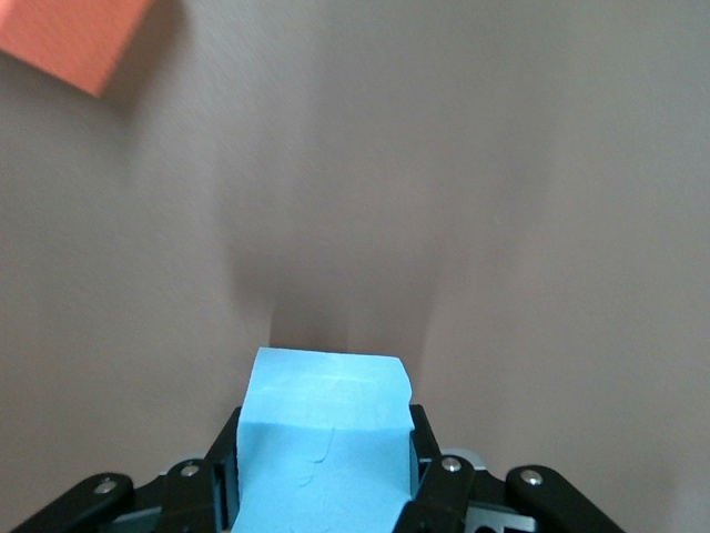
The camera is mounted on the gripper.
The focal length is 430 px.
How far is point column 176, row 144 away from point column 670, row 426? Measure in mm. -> about 287 millimeters
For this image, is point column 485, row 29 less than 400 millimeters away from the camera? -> yes
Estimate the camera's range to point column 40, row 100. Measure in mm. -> about 170 millimeters
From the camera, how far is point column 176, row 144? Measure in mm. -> about 178 millimeters
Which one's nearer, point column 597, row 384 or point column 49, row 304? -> point column 49, row 304
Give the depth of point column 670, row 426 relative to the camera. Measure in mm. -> about 232 millimeters
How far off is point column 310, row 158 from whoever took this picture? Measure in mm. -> about 186 millimeters
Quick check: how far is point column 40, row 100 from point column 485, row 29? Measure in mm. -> about 187 millimeters
